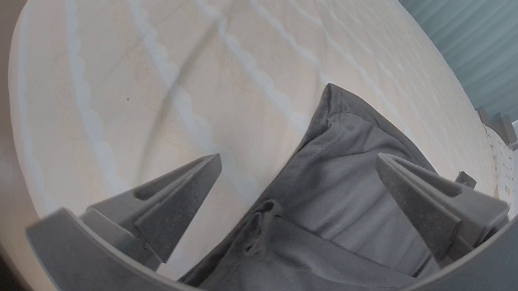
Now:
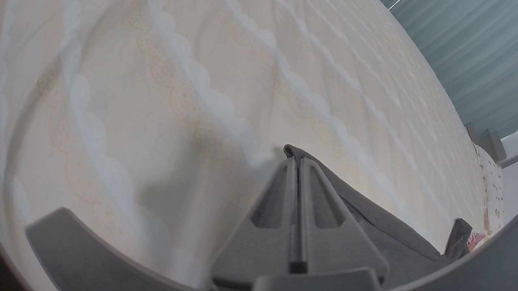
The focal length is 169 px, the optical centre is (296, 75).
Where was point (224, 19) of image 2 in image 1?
[292, 11]
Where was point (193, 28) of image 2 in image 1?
[279, 15]
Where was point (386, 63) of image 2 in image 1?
[393, 42]
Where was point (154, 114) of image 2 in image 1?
[276, 54]
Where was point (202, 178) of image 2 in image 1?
[303, 82]
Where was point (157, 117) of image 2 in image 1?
[278, 55]
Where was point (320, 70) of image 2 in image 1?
[348, 41]
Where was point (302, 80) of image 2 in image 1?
[339, 45]
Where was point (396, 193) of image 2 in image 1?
[403, 121]
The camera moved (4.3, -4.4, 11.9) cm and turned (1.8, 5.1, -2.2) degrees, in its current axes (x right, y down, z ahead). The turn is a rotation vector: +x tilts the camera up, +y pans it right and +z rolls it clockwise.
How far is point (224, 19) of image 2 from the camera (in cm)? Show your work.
Match in image 1: (292, 11)
Lens distortion: too large to triangulate
Depth by eye ≈ 15.3 cm
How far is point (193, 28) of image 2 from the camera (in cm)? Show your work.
Match in image 1: (279, 15)
Lens distortion: too large to triangulate
Depth by eye ≈ 12.7 cm
